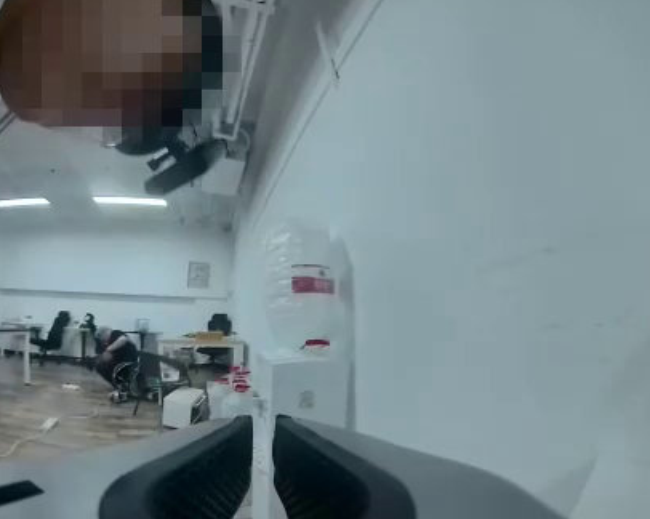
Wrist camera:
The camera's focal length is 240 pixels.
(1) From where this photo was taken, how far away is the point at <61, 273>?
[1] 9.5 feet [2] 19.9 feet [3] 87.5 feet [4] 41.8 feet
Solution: [1] 9.5 feet
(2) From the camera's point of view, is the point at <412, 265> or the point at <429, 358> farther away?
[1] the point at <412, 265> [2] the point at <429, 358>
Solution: [1] the point at <412, 265>
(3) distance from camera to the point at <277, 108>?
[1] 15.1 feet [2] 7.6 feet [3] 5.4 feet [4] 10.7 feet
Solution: [2] 7.6 feet
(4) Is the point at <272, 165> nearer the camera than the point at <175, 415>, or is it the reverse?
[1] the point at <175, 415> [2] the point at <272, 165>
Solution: [1] the point at <175, 415>
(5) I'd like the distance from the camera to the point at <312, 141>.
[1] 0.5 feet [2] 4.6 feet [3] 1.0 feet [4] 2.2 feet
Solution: [2] 4.6 feet
